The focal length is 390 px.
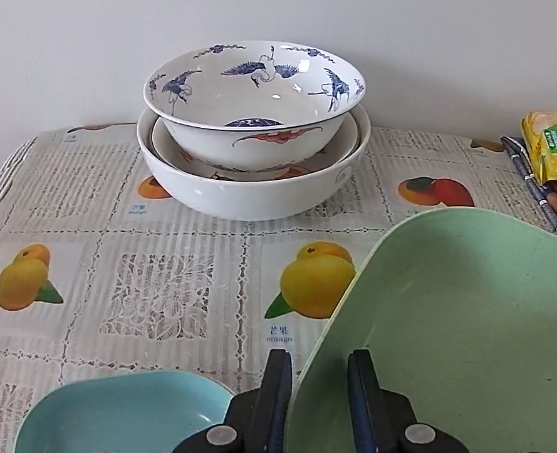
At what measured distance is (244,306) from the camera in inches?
10.27

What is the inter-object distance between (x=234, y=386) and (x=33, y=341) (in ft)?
0.506

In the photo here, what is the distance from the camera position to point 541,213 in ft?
1.161

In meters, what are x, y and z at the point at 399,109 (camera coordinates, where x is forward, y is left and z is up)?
(0.438, -0.143, 0.145)

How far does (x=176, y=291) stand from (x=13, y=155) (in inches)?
12.37

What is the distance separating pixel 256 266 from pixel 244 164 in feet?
0.245

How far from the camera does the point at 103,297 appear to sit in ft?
0.861

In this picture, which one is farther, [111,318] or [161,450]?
[111,318]

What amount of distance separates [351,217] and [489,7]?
305mm

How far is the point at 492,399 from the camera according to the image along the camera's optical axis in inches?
4.77

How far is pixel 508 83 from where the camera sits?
0.409 meters

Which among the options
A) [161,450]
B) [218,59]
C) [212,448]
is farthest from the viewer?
[218,59]

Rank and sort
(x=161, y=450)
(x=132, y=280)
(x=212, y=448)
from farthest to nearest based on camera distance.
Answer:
(x=132, y=280) > (x=161, y=450) > (x=212, y=448)

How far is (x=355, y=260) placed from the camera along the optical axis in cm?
28.7

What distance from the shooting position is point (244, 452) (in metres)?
0.073

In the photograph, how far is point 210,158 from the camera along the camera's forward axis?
0.276 m

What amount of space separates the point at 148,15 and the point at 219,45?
0.302 ft

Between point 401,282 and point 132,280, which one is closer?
point 401,282

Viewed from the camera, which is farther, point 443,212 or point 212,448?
point 443,212

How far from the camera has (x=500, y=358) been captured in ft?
0.426

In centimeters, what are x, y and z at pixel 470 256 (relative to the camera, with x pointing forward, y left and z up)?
(14.9, -8.1, -1.2)

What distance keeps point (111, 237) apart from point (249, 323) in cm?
14.2

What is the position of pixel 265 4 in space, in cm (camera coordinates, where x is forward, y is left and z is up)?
(35.2, 1.8, 23.0)
